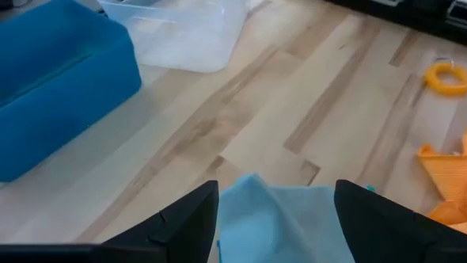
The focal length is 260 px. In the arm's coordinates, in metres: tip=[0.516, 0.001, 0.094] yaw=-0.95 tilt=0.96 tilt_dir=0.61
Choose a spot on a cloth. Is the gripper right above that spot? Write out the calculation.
Cloth: pixel (283, 248)
Spot straight below the gripper: (277, 201)
Error right in the picture: about 0.003 m
Error up in the picture: about -0.018 m
Picture right, in the arm's axes = (cos(yaw), sin(yaw)) = (cos(-0.95), sin(-0.95)) = (0.582, -0.813)
Picture up, in the arm's axes = (-sin(yaw), cos(yaw)) = (0.813, 0.582)
Move = error right * picture right + error up * picture up = 0.003 * (0.582, -0.813) + (-0.018) * (0.813, 0.582) = (-0.013, -0.013) m
Goal = tip + move = (0.516, 0.001) + (-0.013, -0.013) = (0.503, -0.012) m
Length of the move = sqrt((-0.013)^2 + (-0.013)^2) = 0.018 m
Lined up (within 0.02 m)? 0.018 < 0.02, so yes
